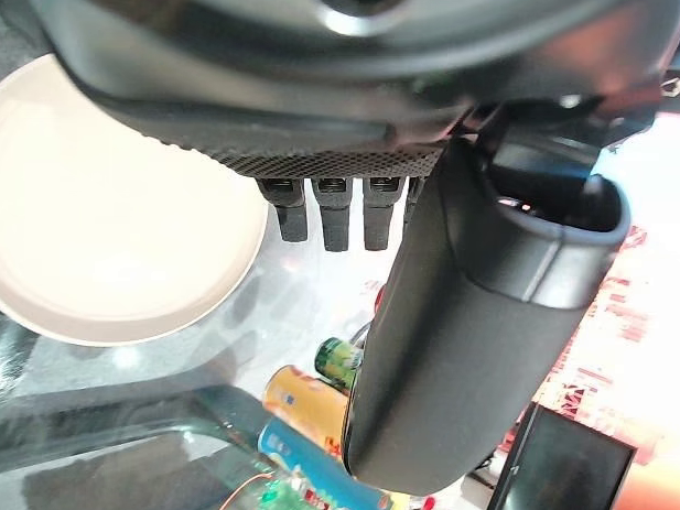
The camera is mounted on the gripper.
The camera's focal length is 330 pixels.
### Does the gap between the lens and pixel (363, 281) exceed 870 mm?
no

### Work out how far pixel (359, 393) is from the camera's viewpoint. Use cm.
8.5

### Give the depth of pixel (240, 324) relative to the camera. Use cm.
38.5

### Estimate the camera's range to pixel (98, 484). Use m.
0.306

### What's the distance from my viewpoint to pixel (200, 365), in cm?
35.8

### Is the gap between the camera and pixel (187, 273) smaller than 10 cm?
no

